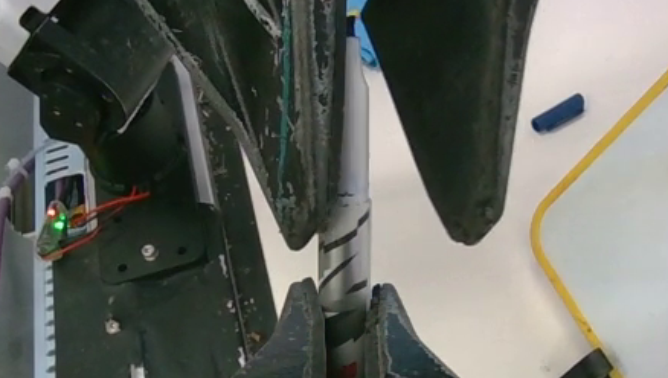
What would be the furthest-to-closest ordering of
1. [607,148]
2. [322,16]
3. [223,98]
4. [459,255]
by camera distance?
[459,255] → [607,148] → [223,98] → [322,16]

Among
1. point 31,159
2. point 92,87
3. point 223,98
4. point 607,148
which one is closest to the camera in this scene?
point 223,98

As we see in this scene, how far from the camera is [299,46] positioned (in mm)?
112

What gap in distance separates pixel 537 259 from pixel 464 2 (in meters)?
0.302

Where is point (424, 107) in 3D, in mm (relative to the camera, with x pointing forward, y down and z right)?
(145, -18, 20)

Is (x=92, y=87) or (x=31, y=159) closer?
(x=92, y=87)

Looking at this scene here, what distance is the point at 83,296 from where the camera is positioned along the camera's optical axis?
0.429 meters

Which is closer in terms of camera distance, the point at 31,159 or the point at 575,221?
the point at 575,221

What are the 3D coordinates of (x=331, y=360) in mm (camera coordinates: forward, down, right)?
(97, 26, 0)

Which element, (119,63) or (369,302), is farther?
(119,63)

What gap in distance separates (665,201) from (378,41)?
0.219 metres

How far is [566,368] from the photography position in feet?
1.191

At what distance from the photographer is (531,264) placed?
0.405 metres

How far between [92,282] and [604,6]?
44.3cm

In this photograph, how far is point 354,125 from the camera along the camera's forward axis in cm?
11.5

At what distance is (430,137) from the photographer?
143 millimetres

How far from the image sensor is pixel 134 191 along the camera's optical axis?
0.462 meters

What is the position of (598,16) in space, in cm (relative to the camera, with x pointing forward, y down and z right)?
(52.7, -13.9, 21.3)

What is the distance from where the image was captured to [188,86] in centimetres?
53.8

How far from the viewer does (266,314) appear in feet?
1.353

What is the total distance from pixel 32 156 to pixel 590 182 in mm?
401

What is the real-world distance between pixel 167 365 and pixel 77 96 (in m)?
0.164

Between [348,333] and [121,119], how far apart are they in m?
0.311
